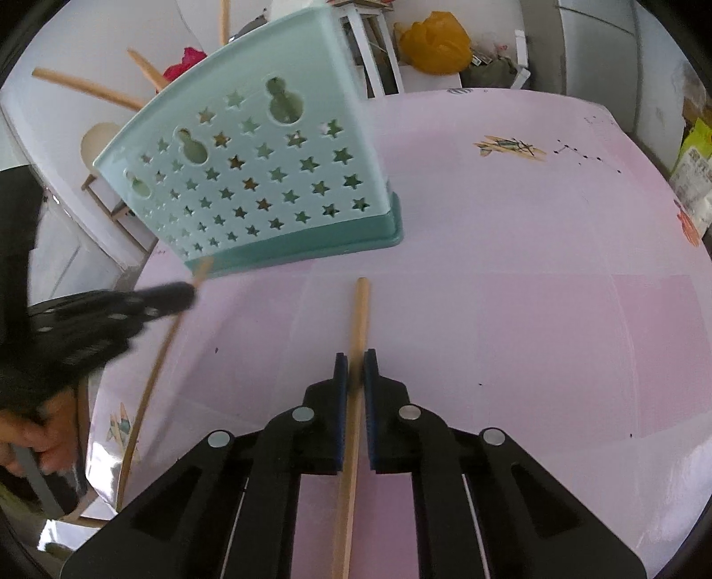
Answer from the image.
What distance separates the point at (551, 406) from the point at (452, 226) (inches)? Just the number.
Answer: 4.9
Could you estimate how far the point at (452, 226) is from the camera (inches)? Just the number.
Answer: 6.6
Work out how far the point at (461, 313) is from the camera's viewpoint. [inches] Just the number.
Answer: 5.2
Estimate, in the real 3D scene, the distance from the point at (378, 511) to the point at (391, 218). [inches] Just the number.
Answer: 6.1
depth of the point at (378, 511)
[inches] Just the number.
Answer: 3.6
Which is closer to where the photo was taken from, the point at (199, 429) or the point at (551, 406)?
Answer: point at (551, 406)
